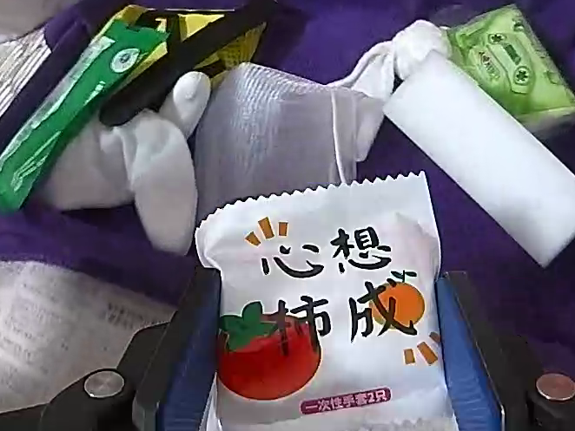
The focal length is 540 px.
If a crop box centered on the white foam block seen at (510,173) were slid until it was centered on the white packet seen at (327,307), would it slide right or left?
left
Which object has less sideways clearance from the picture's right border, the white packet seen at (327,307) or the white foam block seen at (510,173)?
the white foam block
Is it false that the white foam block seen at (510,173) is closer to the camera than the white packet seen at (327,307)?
yes
